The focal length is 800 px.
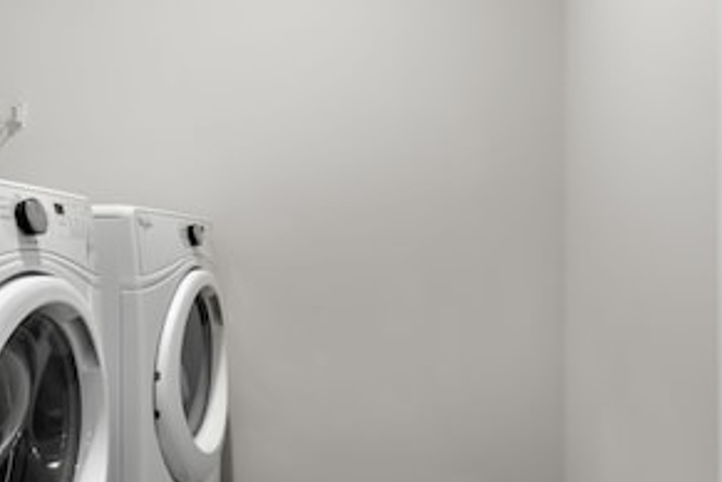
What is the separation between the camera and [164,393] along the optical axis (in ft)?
5.63

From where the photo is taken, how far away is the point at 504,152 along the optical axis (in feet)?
7.76

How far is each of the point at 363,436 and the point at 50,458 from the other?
3.65 ft

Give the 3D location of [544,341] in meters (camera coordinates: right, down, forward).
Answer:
(0.56, 0.30, 2.37)

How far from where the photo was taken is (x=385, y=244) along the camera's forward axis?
2395 mm

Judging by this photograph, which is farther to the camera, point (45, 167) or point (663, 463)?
point (45, 167)

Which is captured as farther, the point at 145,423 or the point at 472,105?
the point at 472,105

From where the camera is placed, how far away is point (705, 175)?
1178 mm

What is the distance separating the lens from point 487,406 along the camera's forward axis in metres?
2.38

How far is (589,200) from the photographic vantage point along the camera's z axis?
201 centimetres

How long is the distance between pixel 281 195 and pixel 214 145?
0.25m

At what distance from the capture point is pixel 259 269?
94.7 inches

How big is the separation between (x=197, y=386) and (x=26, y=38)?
1166 millimetres

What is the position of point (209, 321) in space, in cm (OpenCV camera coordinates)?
(-40, 22, 219)

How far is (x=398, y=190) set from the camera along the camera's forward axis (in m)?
2.39

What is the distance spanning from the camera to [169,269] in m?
1.84

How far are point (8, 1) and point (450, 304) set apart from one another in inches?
62.8

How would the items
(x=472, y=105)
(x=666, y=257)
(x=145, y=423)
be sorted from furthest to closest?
(x=472, y=105) > (x=145, y=423) > (x=666, y=257)

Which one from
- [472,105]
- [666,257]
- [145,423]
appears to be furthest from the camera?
[472,105]

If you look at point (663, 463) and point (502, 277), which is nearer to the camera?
point (663, 463)

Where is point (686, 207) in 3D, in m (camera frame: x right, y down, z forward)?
(0.53, -0.05, 1.27)

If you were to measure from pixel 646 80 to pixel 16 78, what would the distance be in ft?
6.03

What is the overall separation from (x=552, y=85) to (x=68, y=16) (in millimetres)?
1457
